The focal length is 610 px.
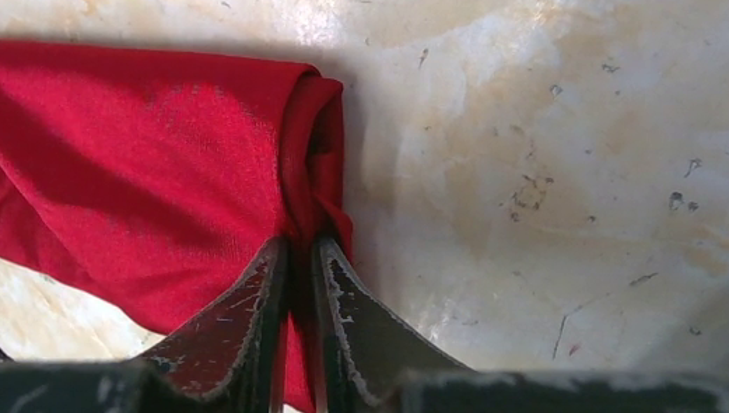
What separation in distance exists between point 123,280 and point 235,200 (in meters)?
0.052

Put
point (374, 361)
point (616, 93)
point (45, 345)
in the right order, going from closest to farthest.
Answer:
1. point (374, 361)
2. point (616, 93)
3. point (45, 345)

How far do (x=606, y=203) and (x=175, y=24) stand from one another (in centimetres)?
11.4

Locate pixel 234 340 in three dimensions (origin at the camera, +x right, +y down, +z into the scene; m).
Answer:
(-0.018, 0.019, 0.085)

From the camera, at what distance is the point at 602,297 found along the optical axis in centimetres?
12.8

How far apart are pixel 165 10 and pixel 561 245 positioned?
11.5cm

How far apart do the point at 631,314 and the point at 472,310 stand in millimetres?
34

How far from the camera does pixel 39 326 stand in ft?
0.875

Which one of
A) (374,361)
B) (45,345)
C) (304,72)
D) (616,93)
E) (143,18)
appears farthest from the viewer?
(45,345)

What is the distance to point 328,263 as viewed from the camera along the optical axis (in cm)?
12.3

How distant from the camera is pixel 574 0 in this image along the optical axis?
108 millimetres

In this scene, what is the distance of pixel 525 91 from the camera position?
0.390 feet

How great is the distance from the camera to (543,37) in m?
0.113

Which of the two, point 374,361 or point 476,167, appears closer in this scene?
point 374,361

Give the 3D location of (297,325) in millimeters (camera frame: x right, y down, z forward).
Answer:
(-17, 29, 150)

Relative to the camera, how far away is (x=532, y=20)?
0.370ft

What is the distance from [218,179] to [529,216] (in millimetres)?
76

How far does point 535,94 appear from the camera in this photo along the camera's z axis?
118 mm

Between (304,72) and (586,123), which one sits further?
(304,72)

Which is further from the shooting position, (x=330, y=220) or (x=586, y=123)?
(x=330, y=220)

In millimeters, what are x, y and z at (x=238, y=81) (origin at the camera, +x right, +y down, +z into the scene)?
(-30, -30, 141)

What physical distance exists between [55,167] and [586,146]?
0.493 ft

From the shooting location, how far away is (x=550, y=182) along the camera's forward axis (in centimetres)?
12.4
